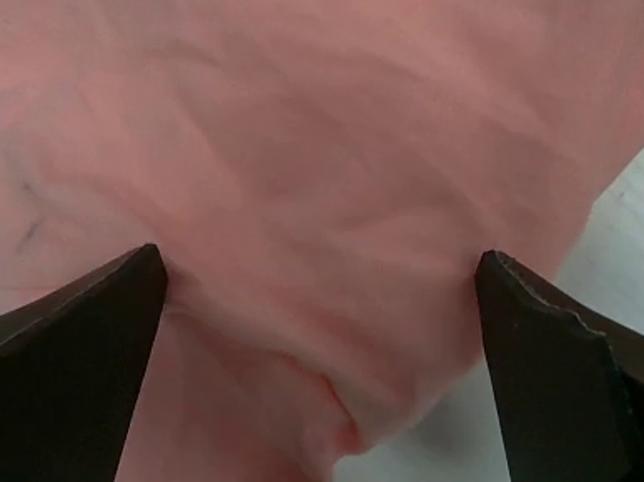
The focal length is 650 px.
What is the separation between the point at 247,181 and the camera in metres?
0.16

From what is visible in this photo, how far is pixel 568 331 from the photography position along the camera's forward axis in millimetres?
97

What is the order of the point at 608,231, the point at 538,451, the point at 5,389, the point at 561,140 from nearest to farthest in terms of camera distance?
the point at 5,389
the point at 538,451
the point at 561,140
the point at 608,231

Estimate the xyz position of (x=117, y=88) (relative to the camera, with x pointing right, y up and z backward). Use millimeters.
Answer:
(-55, 41, -175)

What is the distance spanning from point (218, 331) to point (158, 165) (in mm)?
46

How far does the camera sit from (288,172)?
158 millimetres

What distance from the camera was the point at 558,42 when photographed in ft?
0.46

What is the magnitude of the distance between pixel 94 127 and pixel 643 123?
0.454 ft

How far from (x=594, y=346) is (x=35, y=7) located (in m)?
0.17

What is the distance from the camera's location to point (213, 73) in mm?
163

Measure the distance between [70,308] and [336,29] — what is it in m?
0.09

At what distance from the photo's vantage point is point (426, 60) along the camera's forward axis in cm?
14.7

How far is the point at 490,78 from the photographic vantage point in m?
0.14

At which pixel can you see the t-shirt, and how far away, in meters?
(346, 85), 0.150 meters

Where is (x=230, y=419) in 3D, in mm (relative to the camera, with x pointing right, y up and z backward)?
(-22, -42, -159)

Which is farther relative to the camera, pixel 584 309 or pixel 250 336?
pixel 250 336

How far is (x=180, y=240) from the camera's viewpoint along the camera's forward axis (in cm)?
16.2

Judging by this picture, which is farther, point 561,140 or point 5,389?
point 561,140
